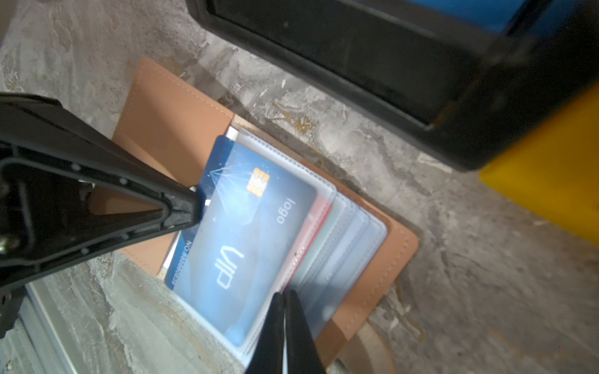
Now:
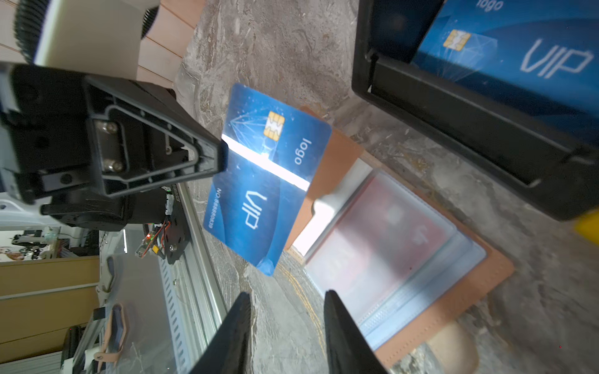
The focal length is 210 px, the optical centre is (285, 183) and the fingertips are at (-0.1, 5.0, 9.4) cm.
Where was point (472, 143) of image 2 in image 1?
[354, 75]
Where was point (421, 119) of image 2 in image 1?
[285, 47]
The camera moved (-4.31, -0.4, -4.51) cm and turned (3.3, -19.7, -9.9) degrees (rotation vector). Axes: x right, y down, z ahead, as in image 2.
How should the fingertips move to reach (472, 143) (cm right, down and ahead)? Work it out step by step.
In image 1: (354, 75)
Lens distortion: small
With the camera's turn undone = (354, 75) rotated by (-3.3, 19.7, 9.9) degrees = (466, 91)
Disparity in y = 91 - 143 = -52 px
Pixels from centre = 91 - 183 = -92 px
Depth = (focal length * move down - pixels from centre * move ahead) / disparity = (210 * (-0.4) - (-92) * (-4.51)) / (-52) = (-84 - 414.92) / (-52) = -498.92 / (-52) = 9.6 cm
Right of the camera = (x - centre x) * depth / focal length = (472 - 285) * 9.6 / 210 = 8.5 cm
Down from the camera = (y - centre y) * depth / focal length = (143 - 183) * 9.6 / 210 = -1.8 cm
From the fingertips = (right, down, depth) - fingertips = (8.5, -1.8, 9.6) - (-0.1, 5.0, 9.4) = (8.6, -6.8, 0.2) cm
Would the fingertips close on that exact spot? no
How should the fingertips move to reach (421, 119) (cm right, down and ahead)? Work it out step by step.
In image 1: (285, 47)
Lens distortion: small
With the camera's turn undone = (285, 47) rotated by (-3.3, 19.7, 9.9) degrees = (383, 62)
Disparity in y = 62 - 119 = -57 px
Pixels from centre = 62 - 183 = -121 px
Depth = (focal length * move down - pixels from centre * move ahead) / disparity = (210 * (-0.4) - (-121) * (-4.51)) / (-57) = (-84 - 545.71) / (-57) = -629.71 / (-57) = 11.0 cm
Right of the camera: about 7.2 cm
Down from the camera: about -3.2 cm
From the fingertips = (right, down, depth) - fingertips = (7.2, -3.2, 11.0) - (-0.1, 5.0, 9.4) = (7.3, -8.2, 1.6) cm
Would the fingertips close on that exact spot? no
